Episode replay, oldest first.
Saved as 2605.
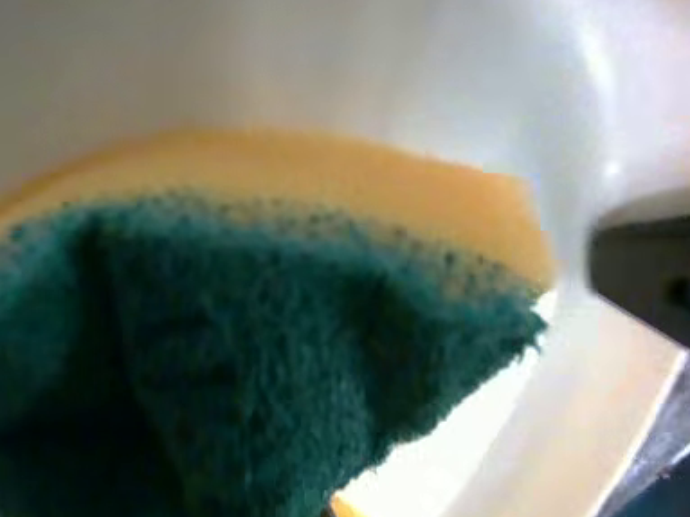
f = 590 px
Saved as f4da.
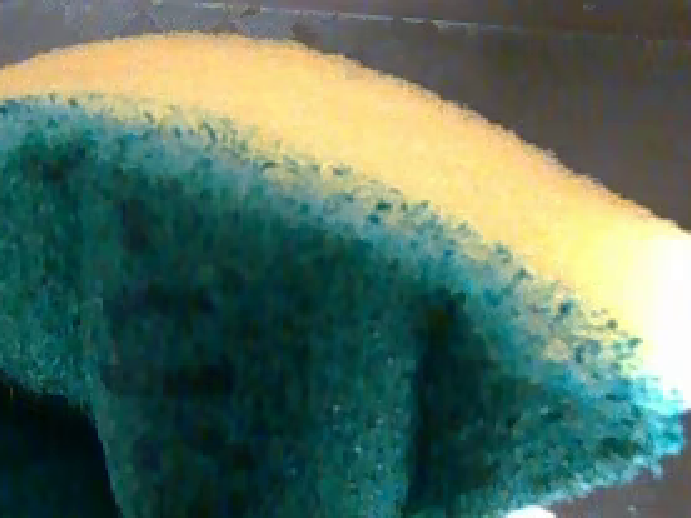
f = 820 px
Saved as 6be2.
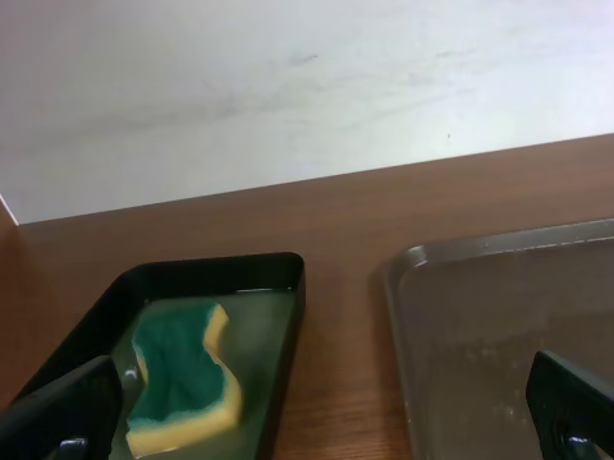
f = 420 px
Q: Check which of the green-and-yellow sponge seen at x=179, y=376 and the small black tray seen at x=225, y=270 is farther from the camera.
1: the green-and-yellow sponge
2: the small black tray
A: 2: the small black tray
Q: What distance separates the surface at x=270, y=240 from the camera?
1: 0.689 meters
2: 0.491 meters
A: 2: 0.491 meters
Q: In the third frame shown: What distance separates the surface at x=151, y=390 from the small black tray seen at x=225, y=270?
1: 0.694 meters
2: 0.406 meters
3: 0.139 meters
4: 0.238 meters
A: 3: 0.139 meters
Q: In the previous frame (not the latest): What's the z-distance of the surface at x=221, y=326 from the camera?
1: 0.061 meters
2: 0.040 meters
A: 1: 0.061 meters
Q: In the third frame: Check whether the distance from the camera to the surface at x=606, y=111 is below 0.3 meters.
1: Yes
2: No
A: 2: No
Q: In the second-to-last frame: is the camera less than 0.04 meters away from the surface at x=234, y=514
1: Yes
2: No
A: 2: No
